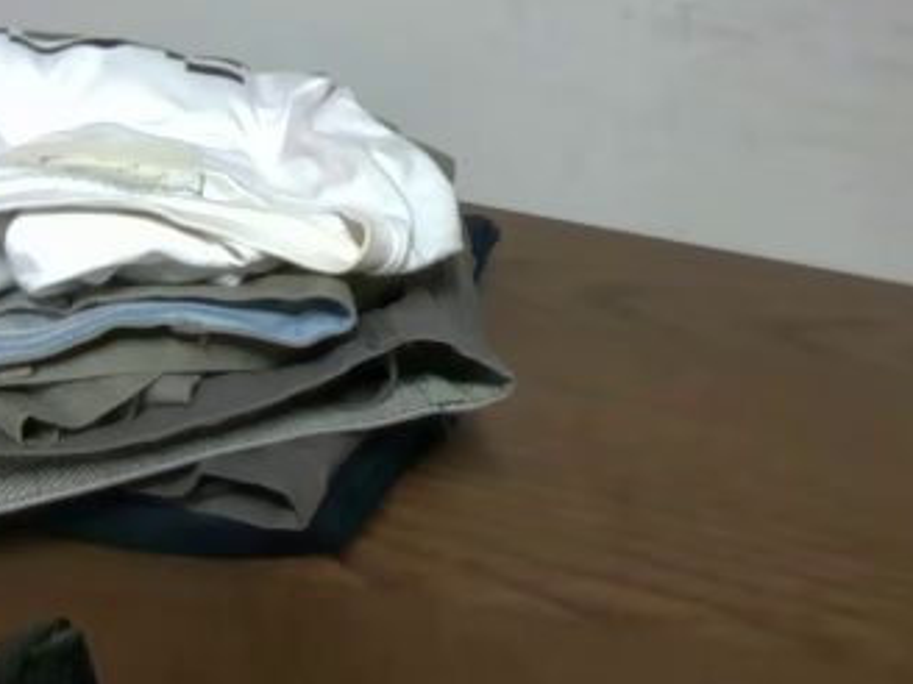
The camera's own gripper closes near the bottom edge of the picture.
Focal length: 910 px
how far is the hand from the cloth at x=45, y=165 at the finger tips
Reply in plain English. Straight-line range from the fingertips to the cloth at x=45, y=165: 11.1in.
